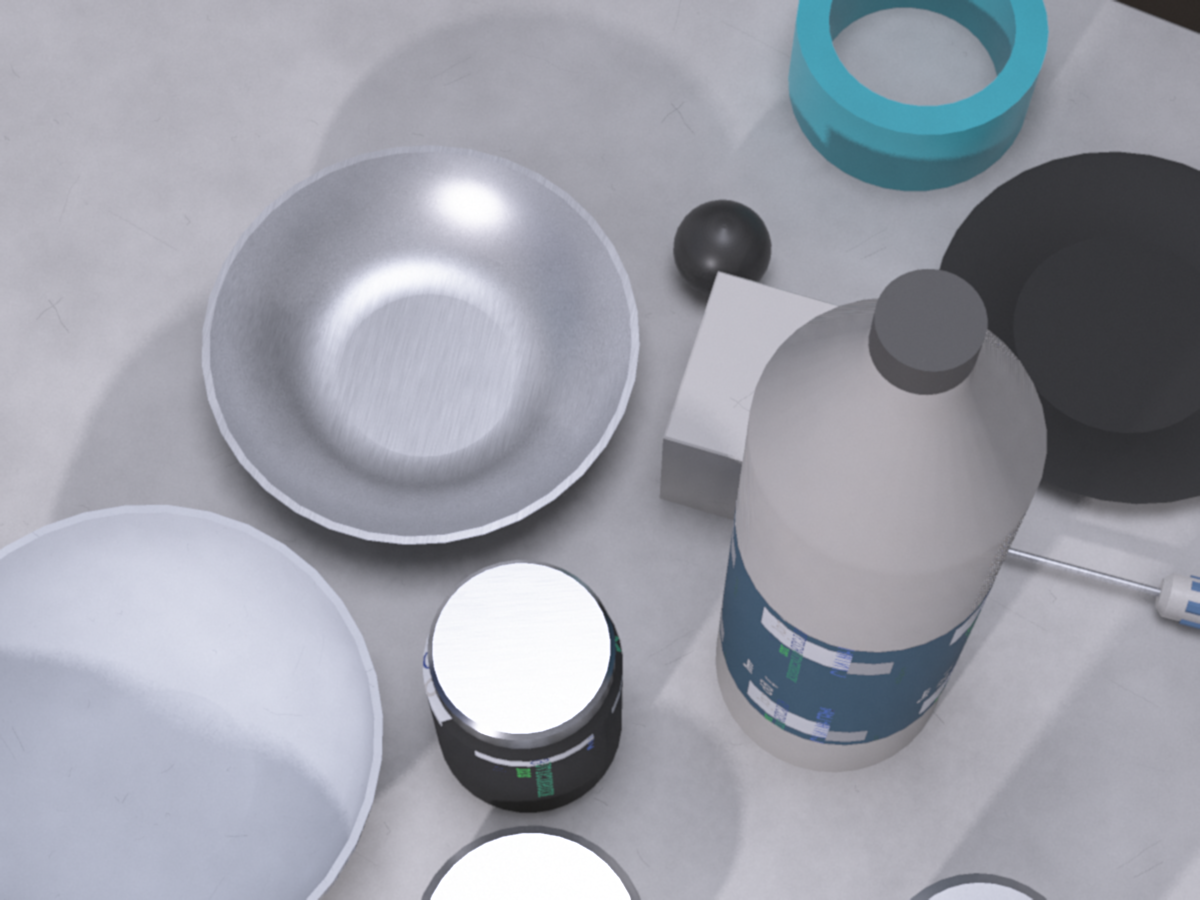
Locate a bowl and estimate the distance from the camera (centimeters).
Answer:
(420,344), 97.0 centimeters

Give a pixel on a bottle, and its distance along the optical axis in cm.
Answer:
(872,520), 68.1 cm

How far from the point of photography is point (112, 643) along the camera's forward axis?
91.6 centimetres

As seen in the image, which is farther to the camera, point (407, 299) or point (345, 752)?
point (407, 299)

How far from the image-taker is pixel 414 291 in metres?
0.98

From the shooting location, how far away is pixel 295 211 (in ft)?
3.15

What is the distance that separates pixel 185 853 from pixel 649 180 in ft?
1.10

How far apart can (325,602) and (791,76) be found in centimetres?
30.6

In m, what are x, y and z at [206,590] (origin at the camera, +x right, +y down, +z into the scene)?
(-0.149, 0.053, 0.910)

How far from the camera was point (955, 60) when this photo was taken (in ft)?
3.36

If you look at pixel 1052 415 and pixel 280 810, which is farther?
pixel 1052 415

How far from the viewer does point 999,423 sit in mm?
675

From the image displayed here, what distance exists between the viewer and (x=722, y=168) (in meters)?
1.00

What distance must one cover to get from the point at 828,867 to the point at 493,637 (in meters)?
0.17

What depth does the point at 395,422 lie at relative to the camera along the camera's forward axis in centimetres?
95.8

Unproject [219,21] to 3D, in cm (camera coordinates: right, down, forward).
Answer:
(-16.4, -18.4, 103.2)

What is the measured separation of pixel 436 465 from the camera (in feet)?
3.12

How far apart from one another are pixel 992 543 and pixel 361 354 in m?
0.35
